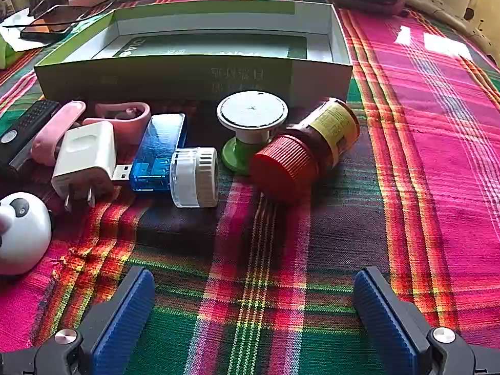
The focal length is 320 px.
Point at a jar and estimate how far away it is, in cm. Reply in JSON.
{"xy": [308, 150], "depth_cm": 13.6}
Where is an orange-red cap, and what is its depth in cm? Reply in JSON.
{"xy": [285, 168], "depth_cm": 12.9}
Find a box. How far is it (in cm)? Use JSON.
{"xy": [208, 37], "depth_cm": 29.1}
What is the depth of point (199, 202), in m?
0.137
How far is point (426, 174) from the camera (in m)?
0.162
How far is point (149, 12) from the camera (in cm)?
29.6
